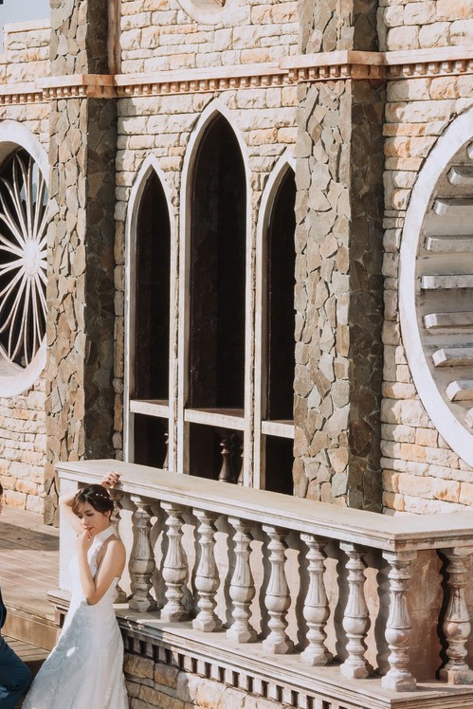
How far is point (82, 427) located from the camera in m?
16.7

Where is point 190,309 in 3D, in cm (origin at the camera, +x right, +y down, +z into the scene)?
(-39, -38, 1552)

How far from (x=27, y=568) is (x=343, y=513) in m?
5.89

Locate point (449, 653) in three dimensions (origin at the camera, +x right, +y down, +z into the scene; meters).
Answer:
(1.05, 1.46, 9.23)

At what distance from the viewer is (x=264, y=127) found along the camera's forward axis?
14177 mm

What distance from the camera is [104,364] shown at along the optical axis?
657 inches

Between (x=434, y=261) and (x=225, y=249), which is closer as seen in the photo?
(x=434, y=261)

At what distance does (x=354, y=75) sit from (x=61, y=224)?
4981 millimetres

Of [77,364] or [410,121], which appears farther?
[77,364]

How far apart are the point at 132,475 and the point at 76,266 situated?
5768 millimetres

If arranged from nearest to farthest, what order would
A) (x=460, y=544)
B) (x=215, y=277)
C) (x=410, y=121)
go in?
(x=460, y=544)
(x=410, y=121)
(x=215, y=277)

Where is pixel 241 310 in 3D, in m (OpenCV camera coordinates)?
(0.04, -0.37, 15.67)

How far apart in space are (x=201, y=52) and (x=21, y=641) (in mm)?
5012

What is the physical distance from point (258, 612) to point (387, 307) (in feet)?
10.3

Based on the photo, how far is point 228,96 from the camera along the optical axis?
1465 centimetres

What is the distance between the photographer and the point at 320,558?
964cm

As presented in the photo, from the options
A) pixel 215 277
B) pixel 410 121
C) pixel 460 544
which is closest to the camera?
pixel 460 544

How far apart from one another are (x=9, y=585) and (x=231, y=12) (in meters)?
4.72

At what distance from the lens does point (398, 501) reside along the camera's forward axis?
1280 cm

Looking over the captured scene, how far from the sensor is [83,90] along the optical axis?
16.3 metres

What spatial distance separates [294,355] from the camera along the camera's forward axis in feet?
47.0

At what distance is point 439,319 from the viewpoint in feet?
40.8

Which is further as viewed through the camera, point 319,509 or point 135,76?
point 135,76
